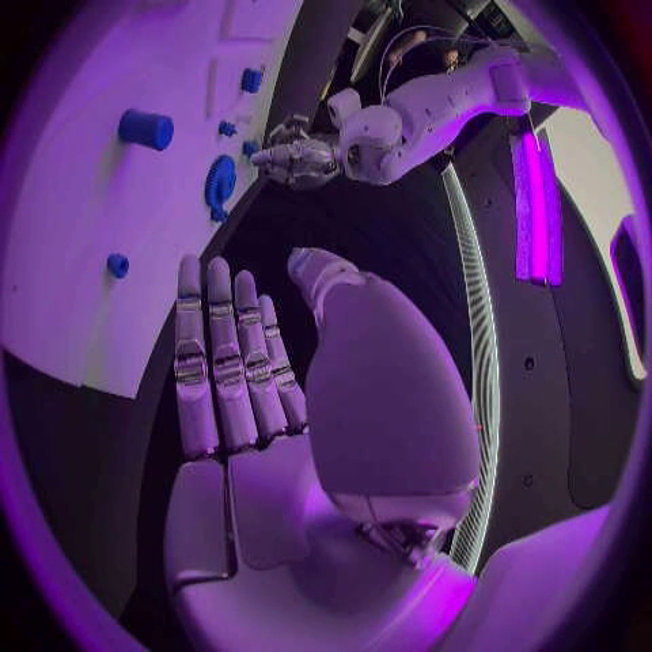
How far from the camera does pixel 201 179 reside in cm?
16.5

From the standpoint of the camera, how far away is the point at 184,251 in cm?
19.3

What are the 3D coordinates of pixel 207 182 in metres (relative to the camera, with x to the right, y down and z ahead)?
(-0.143, -0.144, 0.176)

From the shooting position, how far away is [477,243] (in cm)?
142.6

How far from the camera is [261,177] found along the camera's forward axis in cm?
38.1

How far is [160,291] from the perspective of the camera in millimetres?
169

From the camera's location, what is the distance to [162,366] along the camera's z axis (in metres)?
0.227

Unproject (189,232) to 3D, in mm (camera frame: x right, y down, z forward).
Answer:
(-170, -96, 190)

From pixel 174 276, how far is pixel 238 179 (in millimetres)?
174

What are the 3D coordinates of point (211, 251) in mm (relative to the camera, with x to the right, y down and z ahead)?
(-198, -107, 287)

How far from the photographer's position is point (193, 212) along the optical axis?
0.180 m

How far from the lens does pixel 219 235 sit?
29.7 cm

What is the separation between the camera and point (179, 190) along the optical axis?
13.7 cm
